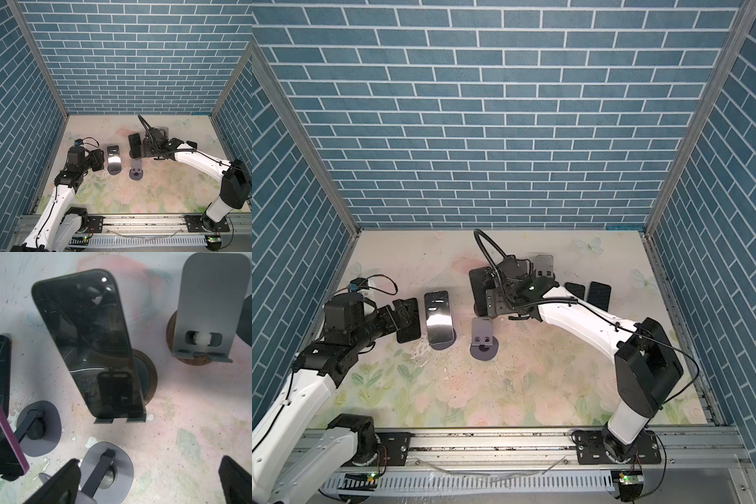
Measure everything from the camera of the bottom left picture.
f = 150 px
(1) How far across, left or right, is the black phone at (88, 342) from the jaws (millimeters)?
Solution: left 52 millimeters
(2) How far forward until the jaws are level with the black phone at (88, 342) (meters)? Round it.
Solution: around 0.08 meters
